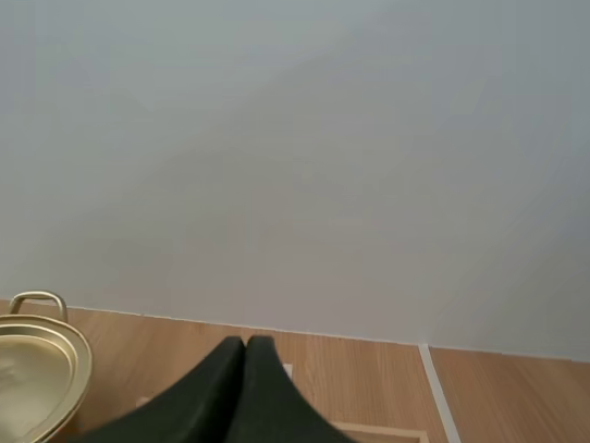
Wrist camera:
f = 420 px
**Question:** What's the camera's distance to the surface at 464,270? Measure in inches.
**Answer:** About 18.2 in.

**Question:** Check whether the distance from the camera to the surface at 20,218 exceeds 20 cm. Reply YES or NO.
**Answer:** YES.

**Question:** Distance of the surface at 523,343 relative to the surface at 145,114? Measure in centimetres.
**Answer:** About 49.6 cm.

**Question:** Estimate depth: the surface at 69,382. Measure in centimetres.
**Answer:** About 32.1 cm.

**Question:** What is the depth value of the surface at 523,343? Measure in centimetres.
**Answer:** About 50.0 cm.

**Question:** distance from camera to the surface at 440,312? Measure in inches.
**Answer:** About 19.2 in.

